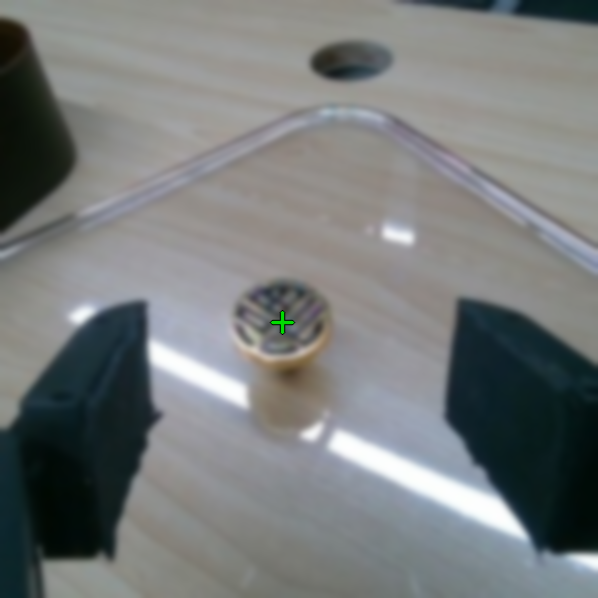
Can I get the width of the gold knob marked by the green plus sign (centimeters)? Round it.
Approximately 3cm.
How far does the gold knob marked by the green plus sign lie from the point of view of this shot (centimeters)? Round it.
Approximately 17cm.
